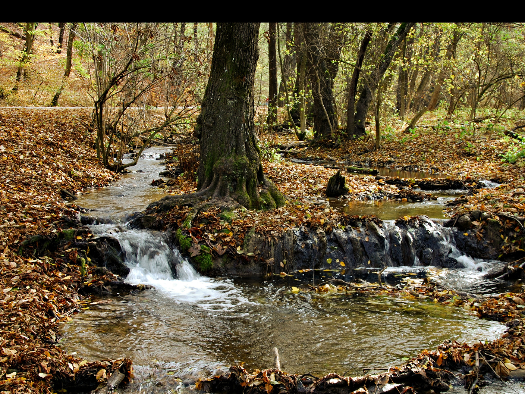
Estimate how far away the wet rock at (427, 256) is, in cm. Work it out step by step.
Edge pixels: (426, 247), (426, 265)
Real span ~ 36.3 cm
Span in the image = 265 - 247 = 18 px
Focal length ~ 400 px
Depth = focal length * real span / span in the image = 400 * 36.3 / 18 = 806.7 cm
